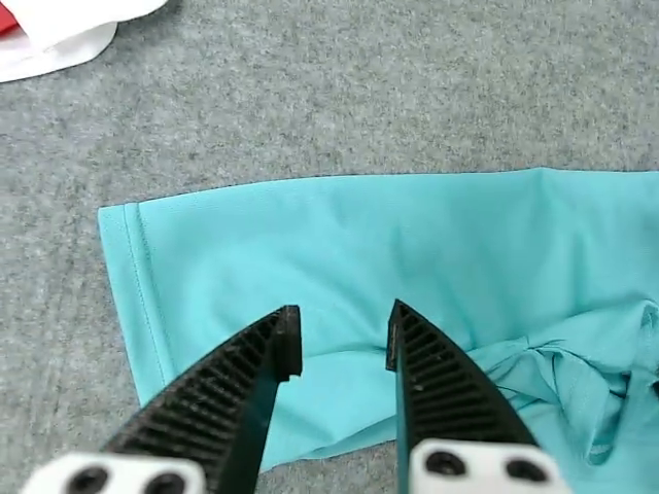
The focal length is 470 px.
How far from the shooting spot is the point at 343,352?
9.67 inches

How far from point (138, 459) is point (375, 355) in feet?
0.595

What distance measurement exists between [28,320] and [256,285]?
0.126 m

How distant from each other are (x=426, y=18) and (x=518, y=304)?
20.5cm

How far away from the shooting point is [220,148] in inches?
11.41

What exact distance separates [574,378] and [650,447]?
57mm

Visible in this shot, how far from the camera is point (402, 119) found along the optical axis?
0.312m

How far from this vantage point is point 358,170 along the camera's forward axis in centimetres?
30.0

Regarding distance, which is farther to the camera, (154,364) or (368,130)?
(368,130)

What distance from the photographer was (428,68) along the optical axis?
321 mm

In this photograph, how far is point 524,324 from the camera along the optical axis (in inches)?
10.51

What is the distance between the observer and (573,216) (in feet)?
0.905

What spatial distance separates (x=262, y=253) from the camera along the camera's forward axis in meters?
0.260

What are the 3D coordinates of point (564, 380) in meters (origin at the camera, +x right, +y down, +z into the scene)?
(0.133, 0.074, 0.254)

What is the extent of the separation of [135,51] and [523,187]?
0.827 feet

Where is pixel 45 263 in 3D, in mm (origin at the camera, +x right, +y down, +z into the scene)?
(-152, 11, 261)

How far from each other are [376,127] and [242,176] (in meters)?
0.094

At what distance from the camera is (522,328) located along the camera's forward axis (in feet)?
0.874

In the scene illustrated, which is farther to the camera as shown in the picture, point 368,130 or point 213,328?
point 368,130

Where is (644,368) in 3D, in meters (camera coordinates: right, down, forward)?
(0.178, 0.069, 0.256)

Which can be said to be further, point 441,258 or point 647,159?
point 647,159
